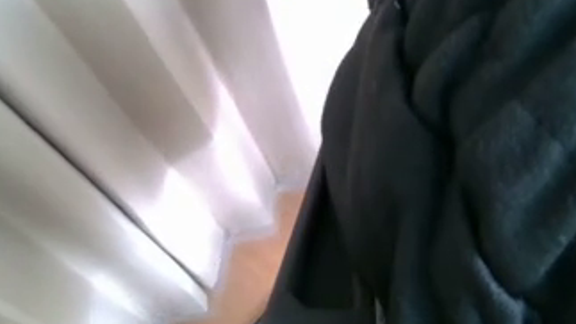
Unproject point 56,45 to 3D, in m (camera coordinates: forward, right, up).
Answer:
(0.849, -0.323, 0.165)

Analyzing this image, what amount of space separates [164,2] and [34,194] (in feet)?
1.166

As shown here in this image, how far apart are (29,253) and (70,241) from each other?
7.7cm

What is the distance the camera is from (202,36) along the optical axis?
1.052 metres

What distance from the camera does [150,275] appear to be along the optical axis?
3.970ft

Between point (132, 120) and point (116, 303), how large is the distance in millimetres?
441

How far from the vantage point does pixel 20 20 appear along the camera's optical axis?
2.549ft

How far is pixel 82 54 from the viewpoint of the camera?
90.2 cm

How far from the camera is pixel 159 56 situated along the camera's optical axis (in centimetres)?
92.0

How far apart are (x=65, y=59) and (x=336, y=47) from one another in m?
0.623

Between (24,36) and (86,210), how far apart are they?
0.327m

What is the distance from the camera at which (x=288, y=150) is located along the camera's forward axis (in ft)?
4.648

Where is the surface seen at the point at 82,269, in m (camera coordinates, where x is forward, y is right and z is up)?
(1.140, -0.383, -0.204)

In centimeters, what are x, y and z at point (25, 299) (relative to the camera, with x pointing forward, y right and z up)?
(99.9, -42.8, -22.8)

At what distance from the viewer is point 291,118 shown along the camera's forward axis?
131.7cm

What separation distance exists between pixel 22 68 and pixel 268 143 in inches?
26.31

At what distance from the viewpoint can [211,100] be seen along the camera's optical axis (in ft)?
3.630

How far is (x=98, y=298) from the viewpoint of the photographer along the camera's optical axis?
47.17 inches
